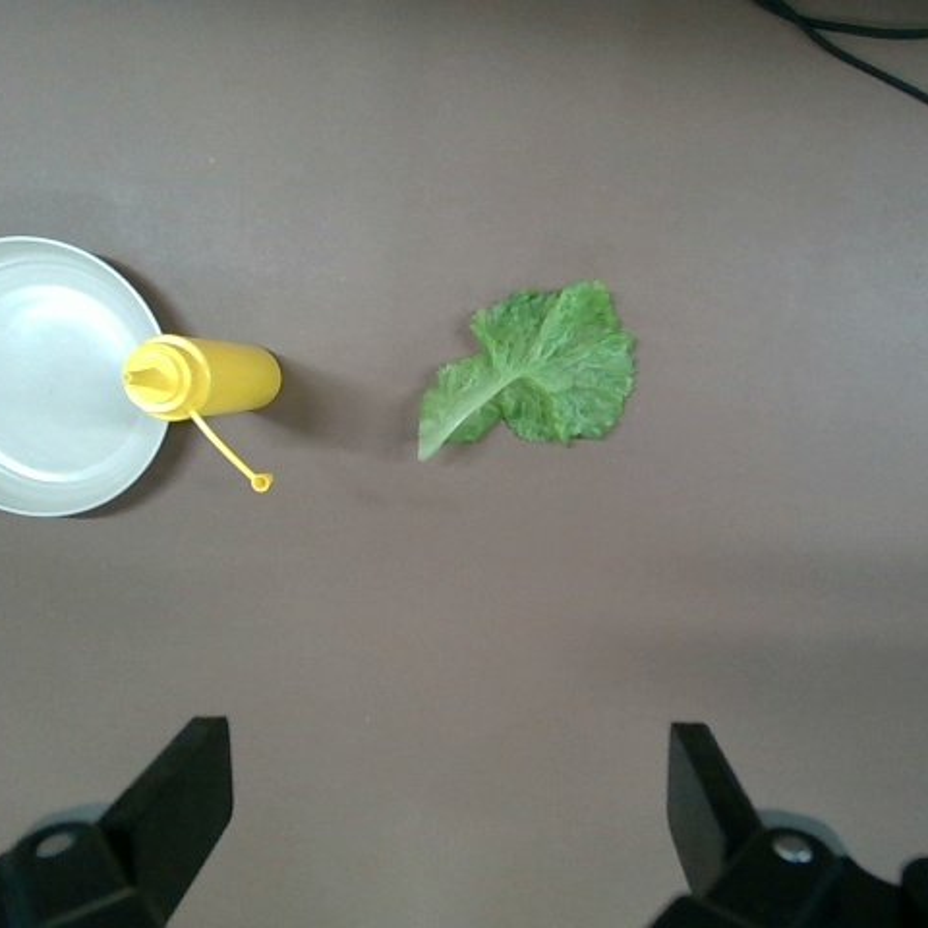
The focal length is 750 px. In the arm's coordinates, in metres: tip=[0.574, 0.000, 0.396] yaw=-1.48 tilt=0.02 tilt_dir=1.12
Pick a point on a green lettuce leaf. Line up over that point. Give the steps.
Green lettuce leaf: pixel (550, 372)
Where the gripper would land: (496, 491)
Gap right in the image ≈ 0.039 m
Gap up in the image ≈ 0.087 m
Image right, in the arm's axes = (cos(yaw), sin(yaw)) = (cos(-1.48), sin(-1.48)) = (0.091, -0.996)
Image up, in the arm's axes = (-sin(yaw), cos(yaw)) = (0.996, 0.091)
Move = gap right × image right + gap up × image up = 0.039 × (0.091, -0.996) + 0.087 × (0.996, 0.091) = (0.090, -0.031) m
Target = tip + move = (0.574, 0.000) + (0.090, -0.031) = (0.664, -0.031) m
Distance to move = √(0.090² + (-0.031)²) = 0.095 m
Lined up before the move (within 0.02 m)? 0.095 ≥ 0.02, so no
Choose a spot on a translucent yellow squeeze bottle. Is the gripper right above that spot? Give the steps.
Translucent yellow squeeze bottle: pixel (180, 377)
Where the gripper would land: (496, 491)
Gap right in the image ≈ -0.165 m
Gap up in the image ≈ 0.084 m
Image right, in the arm's axes = (cos(yaw), sin(yaw)) = (cos(-1.48), sin(-1.48)) = (0.091, -0.996)
Image up, in the arm's axes = (-sin(yaw), cos(yaw)) = (0.996, 0.091)
Move = gap right × image right + gap up × image up = -0.165 × (0.091, -0.996) + 0.084 × (0.996, 0.091) = (0.069, 0.172) m
Target = tip + move = (0.574, 0.000) + (0.069, 0.172) = (0.643, 0.172) m
Distance to move = √(0.069² + 0.172²) = 0.185 m
Lined up (within 0.02 m)? 0.185 ≥ 0.02, so no
